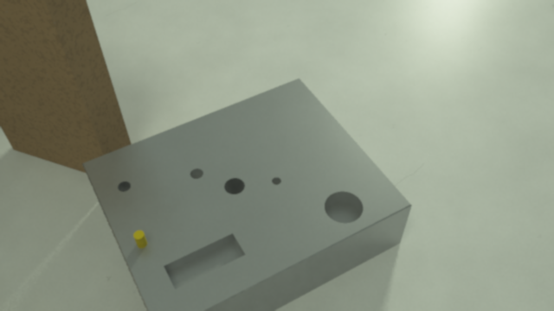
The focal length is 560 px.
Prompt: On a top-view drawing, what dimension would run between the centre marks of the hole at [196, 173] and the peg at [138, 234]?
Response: 4 centimetres.

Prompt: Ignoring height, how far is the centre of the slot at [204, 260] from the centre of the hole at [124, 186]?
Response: 6 centimetres.

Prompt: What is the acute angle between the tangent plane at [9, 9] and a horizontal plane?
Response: 90 degrees.

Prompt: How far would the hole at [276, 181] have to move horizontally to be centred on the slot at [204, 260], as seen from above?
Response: 5 centimetres.

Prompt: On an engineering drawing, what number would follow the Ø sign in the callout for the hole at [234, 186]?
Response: 1 centimetre.

